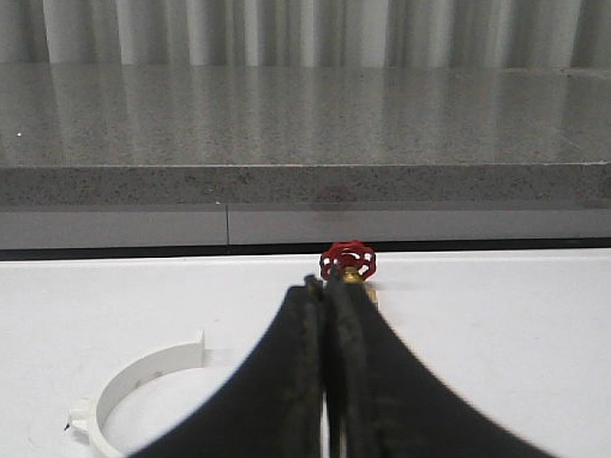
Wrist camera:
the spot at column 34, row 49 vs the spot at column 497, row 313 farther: the spot at column 34, row 49
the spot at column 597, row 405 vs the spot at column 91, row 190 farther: the spot at column 91, row 190
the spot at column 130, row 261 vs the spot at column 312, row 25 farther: the spot at column 312, row 25
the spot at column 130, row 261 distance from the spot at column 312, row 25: 66.6 centimeters
